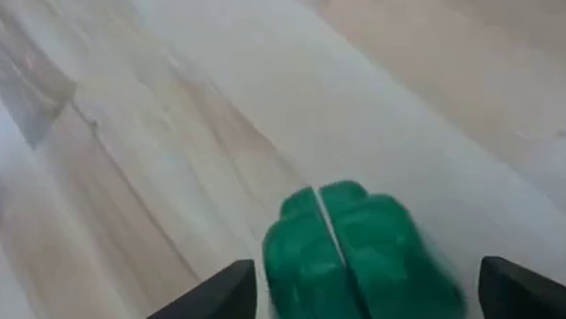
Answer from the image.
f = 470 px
Query: depth from camera for the point at (315, 66)
Result: 164 mm.
Query: Compute the depth of the point at (499, 181) in camera coordinates.
Result: 125 mm.
Query: Give me the depth of the point at (306, 104).
Result: 163 mm.
Query: I'm checking: the point at (517, 234) further than 250 mm from the camera?
Result: No.
Query: What is the true 3D distance from the point at (214, 200) to the point at (517, 234)?
Result: 104 mm.
Query: What's the distance between the point at (163, 10) and the point at (306, 104)?
Result: 88 mm.
